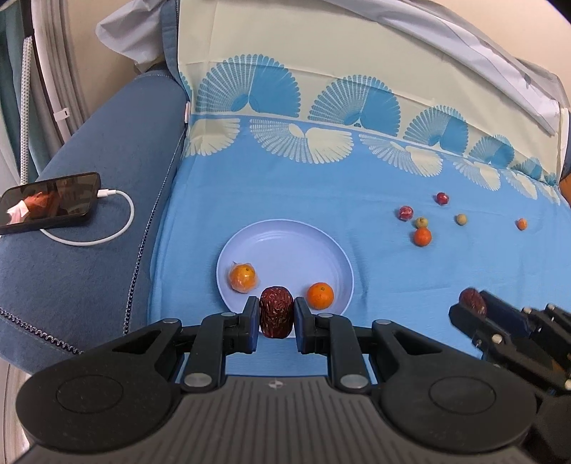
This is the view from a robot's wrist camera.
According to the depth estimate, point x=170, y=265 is 38.0 cm from the camera.
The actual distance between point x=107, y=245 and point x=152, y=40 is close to 58.4 cm.
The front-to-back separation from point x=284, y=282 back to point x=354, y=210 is 12.2 cm.
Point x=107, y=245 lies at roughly 26.0 cm from the camera.
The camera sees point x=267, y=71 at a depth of 56.9 cm.
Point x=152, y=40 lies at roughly 48.8 cm from the camera.
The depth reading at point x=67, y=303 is 19.5 cm.
